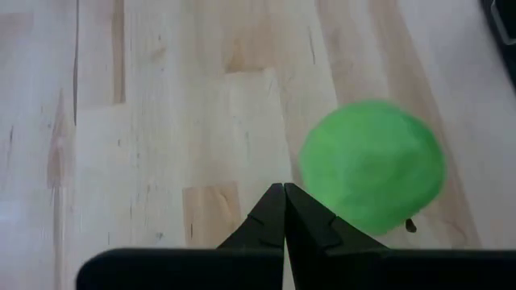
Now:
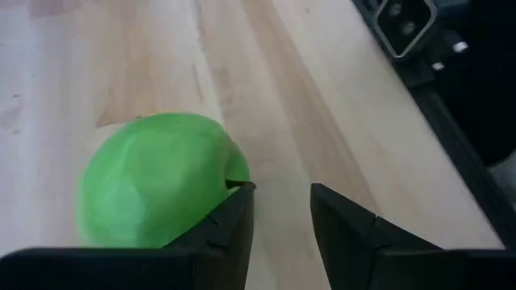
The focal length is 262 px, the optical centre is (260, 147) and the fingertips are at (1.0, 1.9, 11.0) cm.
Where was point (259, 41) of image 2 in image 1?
[370, 10]
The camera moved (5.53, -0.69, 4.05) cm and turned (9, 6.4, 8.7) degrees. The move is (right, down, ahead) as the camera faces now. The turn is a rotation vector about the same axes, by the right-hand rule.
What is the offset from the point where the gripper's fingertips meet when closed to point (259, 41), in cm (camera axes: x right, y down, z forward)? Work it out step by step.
Match in image 1: (370, 10)
Lens distortion: small
Without the rotation = (370, 10) rotated by (-9, -6.4, -8.7) degrees = (314, 51)
Parallax in x = 314 - 259 = 55 px
Pixels from centre = 314 - 260 = 54 px
Depth = (focal length * move right - pixels from centre * move ahead) / parallax = (262 * 5.53 - 54 * 4.05) / 55 = (1448.86 - 218.7) / 55 = 1230.16 / 55 = 22.4 cm
Right of the camera = (x - centre x) * depth / focal length = (259 - 260) * 22.4 / 262 = -0.1 cm
Down from the camera = (y - centre y) * depth / focal length = (41 - 147) * 22.4 / 262 = -9.1 cm
Offset = (right, down, depth) - fingertips = (-0.1, -9.1, 22.4) - (1.0, 1.9, 11.0) = (-1.1, -11.0, 11.4) cm
Is that point where the fingertips would close? no
